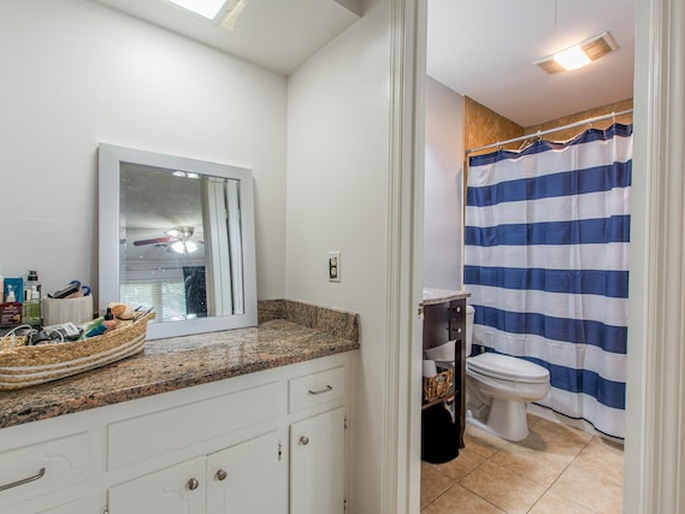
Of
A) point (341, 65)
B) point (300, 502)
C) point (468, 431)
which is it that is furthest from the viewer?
point (468, 431)

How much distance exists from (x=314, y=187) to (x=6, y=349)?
1143 millimetres

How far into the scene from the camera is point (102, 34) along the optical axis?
1268 millimetres

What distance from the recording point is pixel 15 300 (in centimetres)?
103

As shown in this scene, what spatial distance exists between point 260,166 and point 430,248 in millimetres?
1389

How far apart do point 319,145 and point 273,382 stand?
1.04 meters

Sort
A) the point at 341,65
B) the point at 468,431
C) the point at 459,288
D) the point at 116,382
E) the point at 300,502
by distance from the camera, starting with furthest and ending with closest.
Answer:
the point at 459,288, the point at 468,431, the point at 341,65, the point at 300,502, the point at 116,382

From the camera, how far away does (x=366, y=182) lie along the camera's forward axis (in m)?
1.27

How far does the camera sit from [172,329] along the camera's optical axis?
1334 mm

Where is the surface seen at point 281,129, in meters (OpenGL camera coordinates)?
(-0.32, 0.68, -1.72)

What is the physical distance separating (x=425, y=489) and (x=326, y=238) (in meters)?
1.36

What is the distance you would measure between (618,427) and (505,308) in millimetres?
965

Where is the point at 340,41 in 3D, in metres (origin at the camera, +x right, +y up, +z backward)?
(-0.01, 0.94, -1.42)

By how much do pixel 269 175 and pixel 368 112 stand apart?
2.14 feet

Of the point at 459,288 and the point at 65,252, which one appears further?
the point at 459,288

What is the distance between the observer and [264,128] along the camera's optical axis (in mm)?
1667

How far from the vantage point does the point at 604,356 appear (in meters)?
2.07

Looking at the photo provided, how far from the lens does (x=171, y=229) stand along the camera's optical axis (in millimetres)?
1379

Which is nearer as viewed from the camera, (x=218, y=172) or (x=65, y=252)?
(x=65, y=252)

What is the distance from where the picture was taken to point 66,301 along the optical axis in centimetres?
108

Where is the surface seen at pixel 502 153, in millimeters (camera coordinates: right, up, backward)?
(1269, 820, -2527)

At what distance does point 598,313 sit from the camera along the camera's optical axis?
2.12 m
